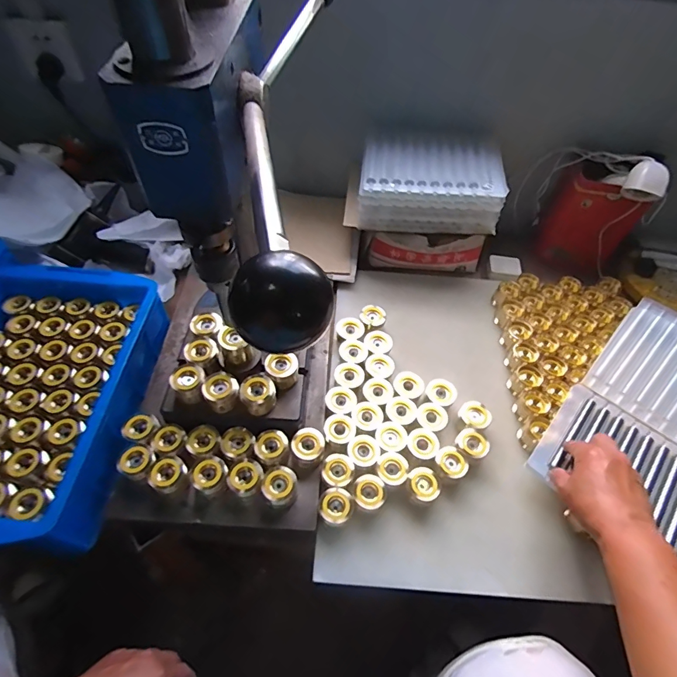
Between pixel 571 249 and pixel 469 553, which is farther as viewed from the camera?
pixel 571 249

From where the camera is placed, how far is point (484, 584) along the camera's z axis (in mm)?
488

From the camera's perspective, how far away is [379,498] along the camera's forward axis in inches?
19.85

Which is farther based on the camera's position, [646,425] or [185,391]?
[646,425]

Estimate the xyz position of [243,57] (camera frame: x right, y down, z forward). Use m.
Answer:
(-0.073, -0.215, 0.322)

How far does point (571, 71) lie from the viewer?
2.159ft

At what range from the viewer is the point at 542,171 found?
0.744 metres

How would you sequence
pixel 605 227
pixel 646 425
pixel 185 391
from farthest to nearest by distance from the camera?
pixel 605 227, pixel 646 425, pixel 185 391

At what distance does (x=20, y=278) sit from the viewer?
0.596m

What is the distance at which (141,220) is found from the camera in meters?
0.726

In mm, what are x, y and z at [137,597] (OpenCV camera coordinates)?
(-375, 484, 786)

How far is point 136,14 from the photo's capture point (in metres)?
0.233

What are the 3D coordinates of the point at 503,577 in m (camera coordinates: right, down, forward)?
(0.192, 0.278, 0.490)

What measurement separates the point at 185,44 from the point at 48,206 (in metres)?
0.576

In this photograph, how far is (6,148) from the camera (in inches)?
29.43

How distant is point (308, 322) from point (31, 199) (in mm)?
757

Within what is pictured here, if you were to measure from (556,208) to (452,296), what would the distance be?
245 millimetres

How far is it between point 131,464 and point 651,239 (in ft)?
3.057

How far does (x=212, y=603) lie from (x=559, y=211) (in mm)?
982

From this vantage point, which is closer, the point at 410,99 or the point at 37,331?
the point at 37,331

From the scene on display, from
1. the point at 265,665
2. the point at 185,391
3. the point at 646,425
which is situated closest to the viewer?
the point at 185,391

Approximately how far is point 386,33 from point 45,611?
3.580 feet

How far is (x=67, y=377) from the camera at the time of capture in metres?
0.536
